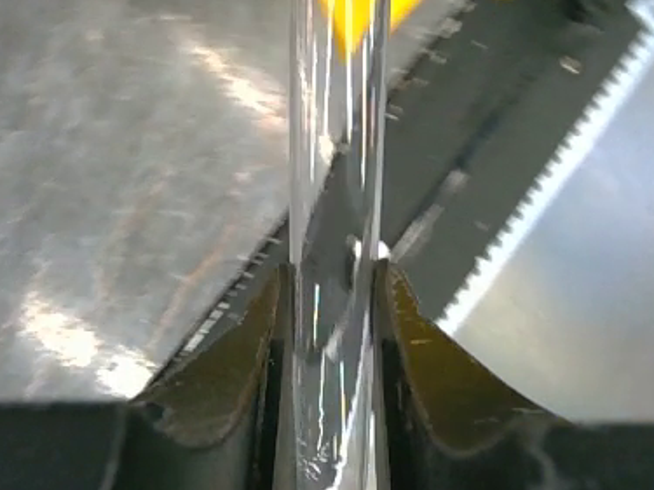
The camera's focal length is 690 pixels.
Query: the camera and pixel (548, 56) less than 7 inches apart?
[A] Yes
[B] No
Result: [B] No
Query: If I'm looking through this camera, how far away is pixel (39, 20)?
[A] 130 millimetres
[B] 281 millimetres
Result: [B] 281 millimetres
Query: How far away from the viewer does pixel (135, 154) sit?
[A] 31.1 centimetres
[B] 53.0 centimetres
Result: [A] 31.1 centimetres
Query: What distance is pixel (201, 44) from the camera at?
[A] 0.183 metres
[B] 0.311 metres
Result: [B] 0.311 metres
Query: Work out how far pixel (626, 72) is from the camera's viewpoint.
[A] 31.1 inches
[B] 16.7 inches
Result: [B] 16.7 inches
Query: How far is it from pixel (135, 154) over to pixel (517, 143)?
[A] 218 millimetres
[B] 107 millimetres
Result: [A] 218 millimetres
